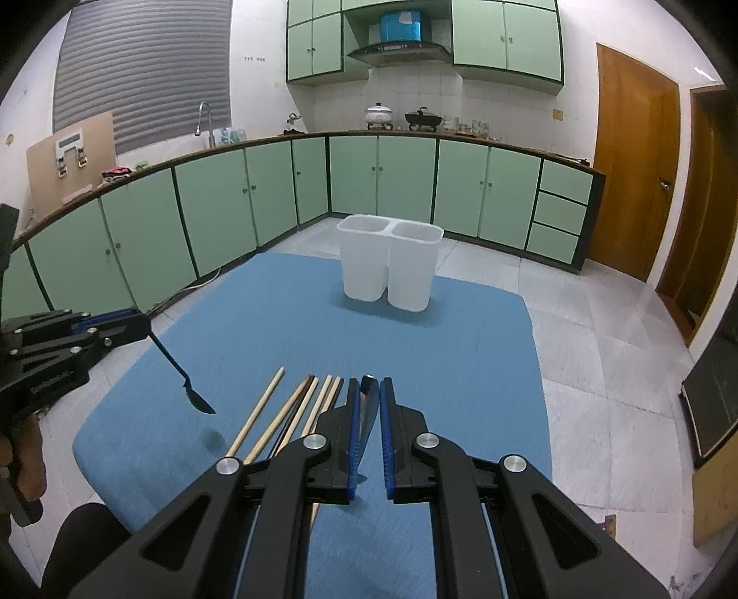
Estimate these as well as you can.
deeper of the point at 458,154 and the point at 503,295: The point at 458,154.
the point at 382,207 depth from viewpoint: 2.18 m.
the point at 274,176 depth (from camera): 1.70 m.
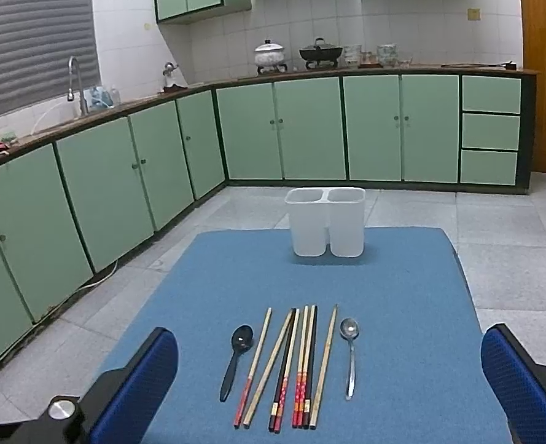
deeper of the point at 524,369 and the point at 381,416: The point at 381,416.
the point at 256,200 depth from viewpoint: 2.53 m.
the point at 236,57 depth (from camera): 2.98 m.
